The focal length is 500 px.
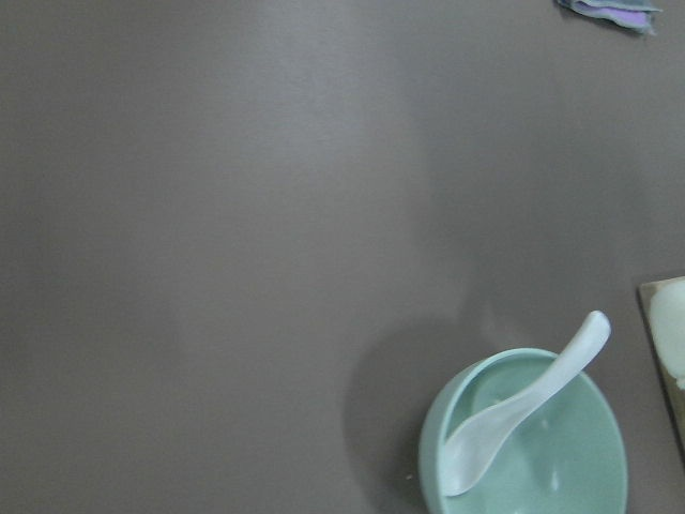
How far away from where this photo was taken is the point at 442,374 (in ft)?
1.083

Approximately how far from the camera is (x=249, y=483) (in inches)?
10.68

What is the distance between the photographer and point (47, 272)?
256 mm

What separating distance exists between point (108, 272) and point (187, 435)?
97 mm

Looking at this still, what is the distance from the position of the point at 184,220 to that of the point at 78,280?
0.064 m

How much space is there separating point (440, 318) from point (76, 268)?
0.731ft

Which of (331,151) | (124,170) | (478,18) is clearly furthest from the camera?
(478,18)

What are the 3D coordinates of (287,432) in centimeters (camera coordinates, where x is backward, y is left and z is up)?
(-28.4, 3.2, -9.8)

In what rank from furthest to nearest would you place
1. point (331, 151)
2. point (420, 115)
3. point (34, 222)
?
point (420, 115) > point (331, 151) > point (34, 222)

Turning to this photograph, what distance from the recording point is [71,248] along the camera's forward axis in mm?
262

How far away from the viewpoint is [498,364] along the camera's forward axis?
295 millimetres

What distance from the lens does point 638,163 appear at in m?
0.452

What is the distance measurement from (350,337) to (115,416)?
0.137 meters

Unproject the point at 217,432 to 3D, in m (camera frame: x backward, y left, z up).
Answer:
(-0.271, 0.068, -0.094)

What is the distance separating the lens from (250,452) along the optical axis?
275mm

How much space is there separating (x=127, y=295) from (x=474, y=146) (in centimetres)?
26.7

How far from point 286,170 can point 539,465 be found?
252 mm

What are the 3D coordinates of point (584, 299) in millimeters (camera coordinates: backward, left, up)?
(-392, -190, -31)

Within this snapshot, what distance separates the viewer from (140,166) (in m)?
0.284

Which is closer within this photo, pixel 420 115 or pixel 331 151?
pixel 331 151

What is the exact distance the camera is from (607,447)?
30.5 centimetres

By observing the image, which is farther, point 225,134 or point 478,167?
point 478,167

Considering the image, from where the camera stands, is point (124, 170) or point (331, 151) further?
point (331, 151)
